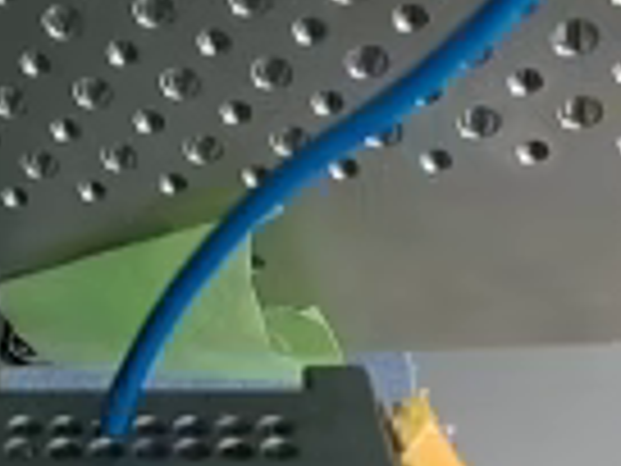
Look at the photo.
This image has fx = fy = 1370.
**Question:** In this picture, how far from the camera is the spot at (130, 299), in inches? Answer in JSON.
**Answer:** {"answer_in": 13.7}

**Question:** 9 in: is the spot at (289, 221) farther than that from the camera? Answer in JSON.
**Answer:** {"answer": true}

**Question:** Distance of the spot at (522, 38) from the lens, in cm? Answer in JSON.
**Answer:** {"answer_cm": 28.3}

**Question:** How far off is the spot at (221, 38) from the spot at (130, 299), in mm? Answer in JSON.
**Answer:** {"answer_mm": 85}

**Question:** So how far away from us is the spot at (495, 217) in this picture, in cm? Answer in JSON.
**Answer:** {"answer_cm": 32.3}

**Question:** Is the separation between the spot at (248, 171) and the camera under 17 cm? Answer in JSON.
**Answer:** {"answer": false}

